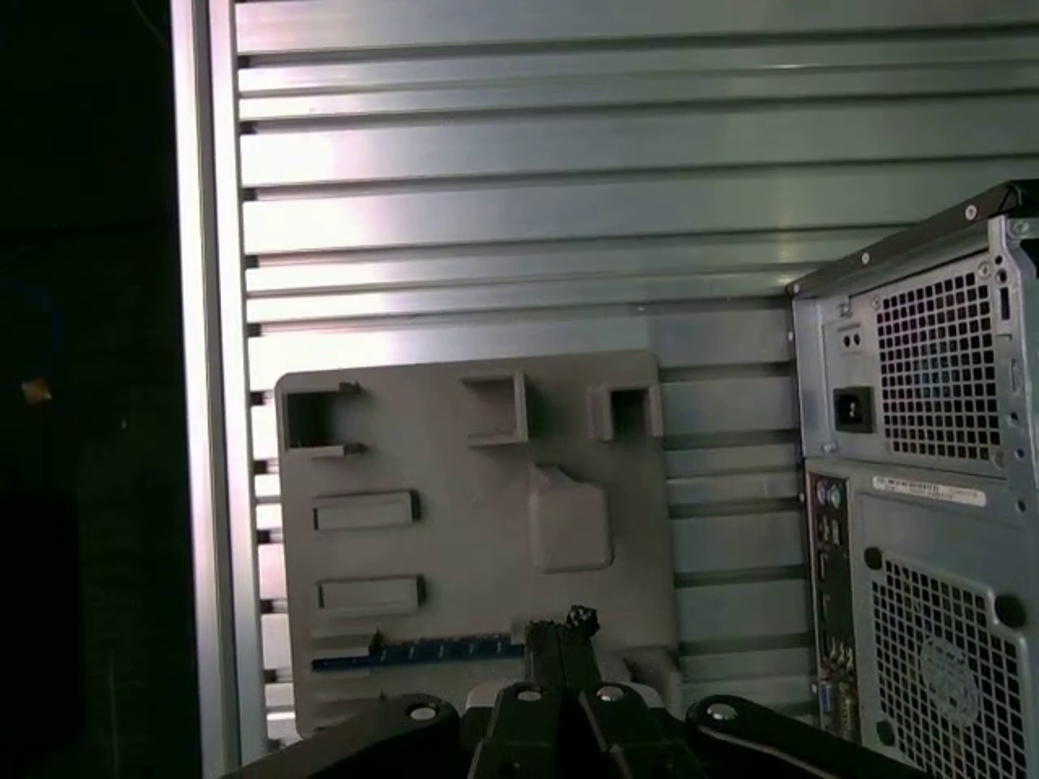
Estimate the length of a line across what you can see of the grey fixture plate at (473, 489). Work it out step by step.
Real span ≈ 21.8 cm
Opposite edges: (285, 554), (670, 529)
Span in pixels = √((670 - 285)² + (554 - 529)²) = 386 px
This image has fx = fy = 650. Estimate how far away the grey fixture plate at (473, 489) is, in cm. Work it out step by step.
Distance from the camera = focal length × real span / span in pixels = 650 × 21.8 / 386 = 36.7 cm
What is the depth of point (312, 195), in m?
0.376
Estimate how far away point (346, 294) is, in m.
0.373
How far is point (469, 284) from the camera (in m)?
0.376
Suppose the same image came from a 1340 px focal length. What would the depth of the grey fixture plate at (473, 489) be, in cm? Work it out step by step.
Distance from the camera = focal length × real span / span in pixels = 1340 × 21.8 / 386 = 75.7 cm
